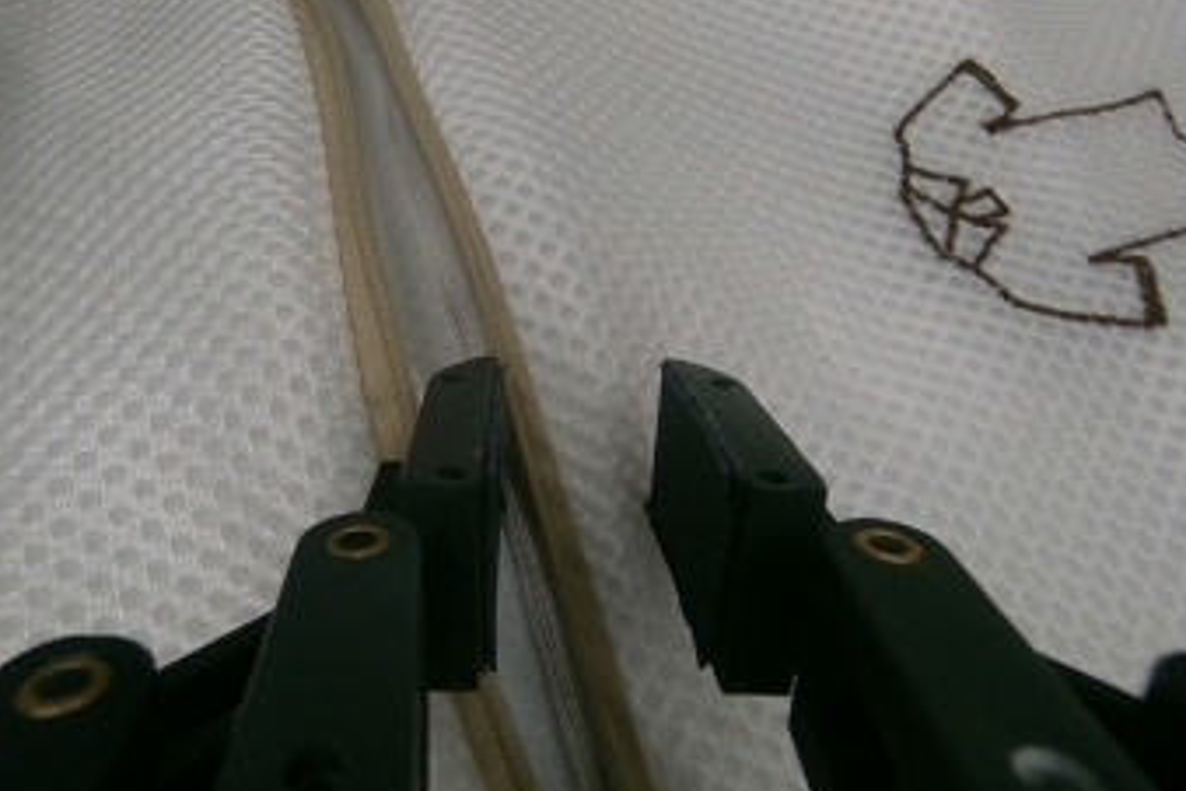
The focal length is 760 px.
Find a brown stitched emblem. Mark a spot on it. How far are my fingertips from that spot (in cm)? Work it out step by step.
Where the fingertips would meet: pixel (573, 439), depth ≈ 11.2 cm
Brown stitched emblem: pixel (1040, 215), depth ≈ 13.6 cm
Ahead = object depth - fingertip depth = 13.6 - 11.2 = 2.4 cm
Right of the fingertips ≈ 8.6 cm
Down from the fingertips ≈ -3.9 cm
Straight-line distance = √(ahead² + right² + down²) = √(2.4² + 8.6² + (-3.9)²) = 9.7 cm
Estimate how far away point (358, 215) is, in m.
0.113
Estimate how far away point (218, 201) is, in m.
0.109
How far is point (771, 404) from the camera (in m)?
0.105
